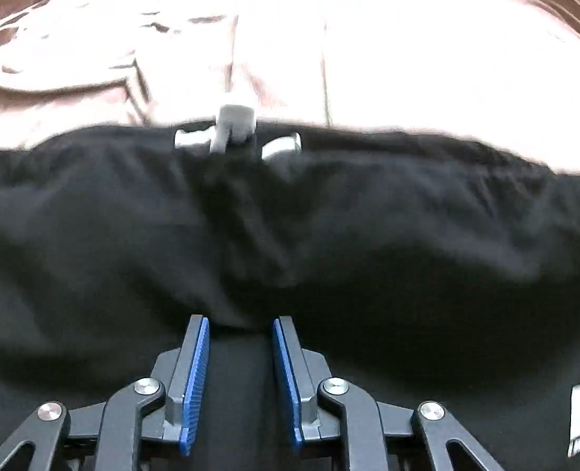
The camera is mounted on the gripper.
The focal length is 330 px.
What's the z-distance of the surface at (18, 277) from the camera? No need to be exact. Maybe 4 in.
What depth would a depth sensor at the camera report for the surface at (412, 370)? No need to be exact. Looks like 5 in.
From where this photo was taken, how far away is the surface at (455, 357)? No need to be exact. About 5 in from the camera.
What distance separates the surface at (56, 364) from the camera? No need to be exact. 4 in, roughly.
